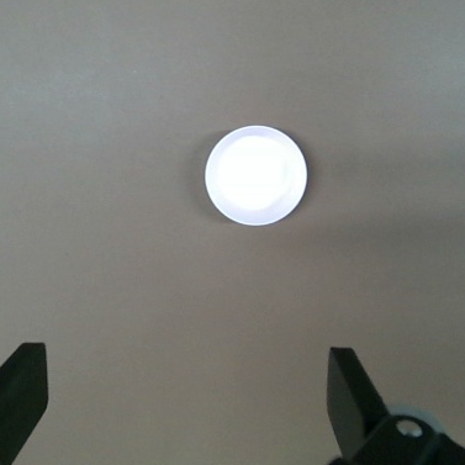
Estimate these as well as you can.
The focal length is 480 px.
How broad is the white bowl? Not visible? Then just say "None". 12.8 cm, roughly.
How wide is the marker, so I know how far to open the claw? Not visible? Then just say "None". None
